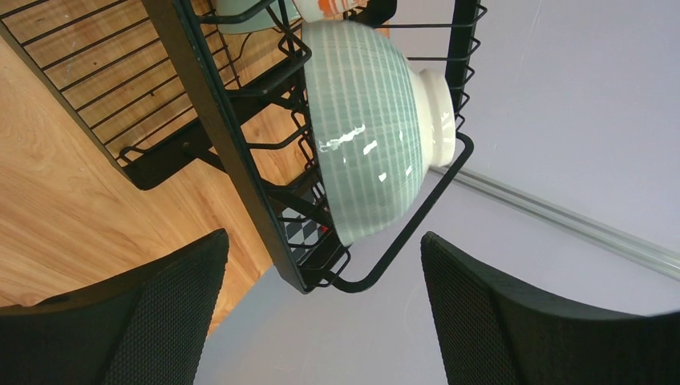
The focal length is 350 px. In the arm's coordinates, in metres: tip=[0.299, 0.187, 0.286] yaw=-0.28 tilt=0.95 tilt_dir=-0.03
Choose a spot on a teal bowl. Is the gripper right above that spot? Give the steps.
Teal bowl: pixel (381, 106)
Going straight down, the gripper lands at: (63, 93)
Gap right in the picture: about 0.028 m
Gap up in the picture: about 0.051 m (measured parallel to the ground, though from here the point appears below the landing spot)
Picture right, in the arm's axes = (cos(yaw), sin(yaw)) = (cos(-0.28), sin(-0.28)) = (0.961, -0.276)
Picture up, in the arm's axes = (-sin(yaw), cos(yaw)) = (0.276, 0.961)
Move = gap right * picture right + gap up * picture up = 0.028 * (0.961, -0.276) + 0.051 * (0.276, 0.961) = (0.041, 0.041) m
New position = tip + move = (0.299, 0.187) + (0.041, 0.041) = (0.340, 0.228) m
Distance to move = sqrt(0.041^2 + 0.041^2) = 0.058 m
Lined up (within 0.02 m)? 0.058 >= 0.02, so no
